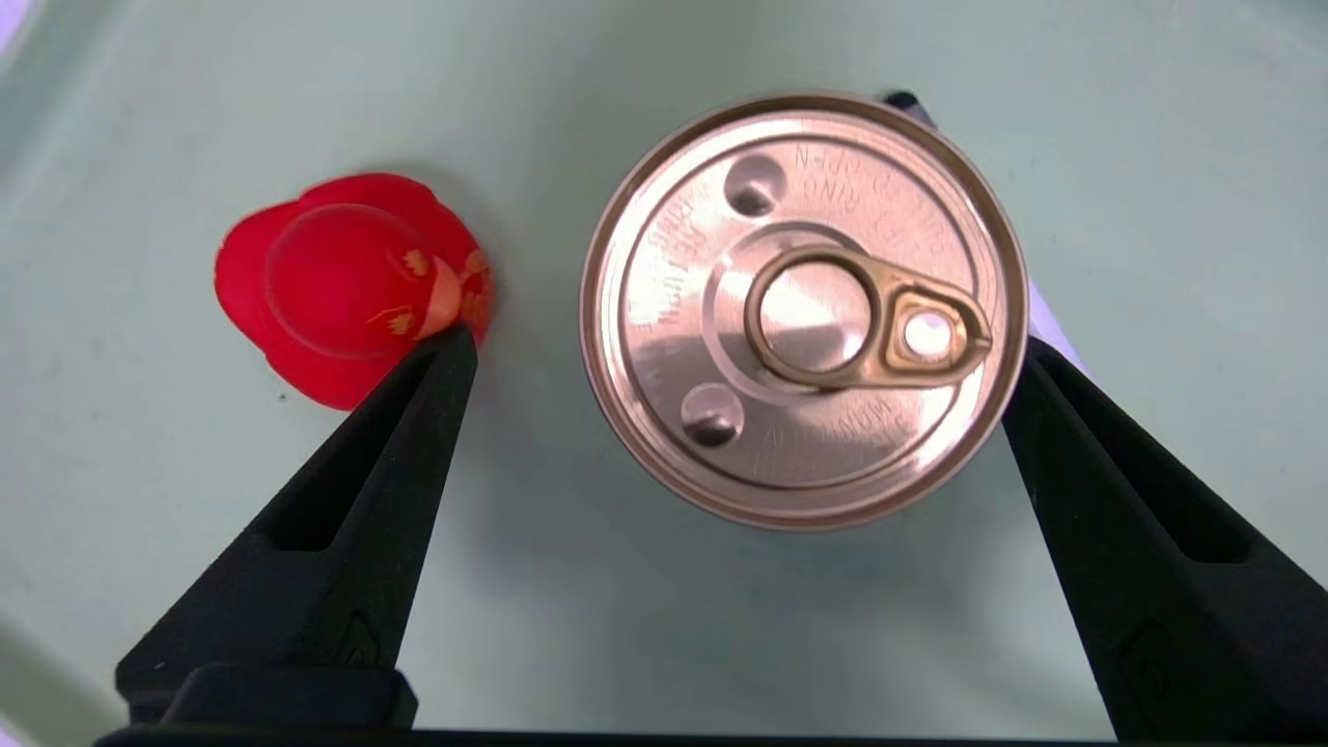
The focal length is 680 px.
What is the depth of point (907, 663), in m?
0.134
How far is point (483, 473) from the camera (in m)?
0.144
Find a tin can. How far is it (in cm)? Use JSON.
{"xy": [805, 311], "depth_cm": 10.4}
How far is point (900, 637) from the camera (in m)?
0.134
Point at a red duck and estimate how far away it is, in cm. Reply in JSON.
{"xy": [347, 284], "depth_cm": 10.6}
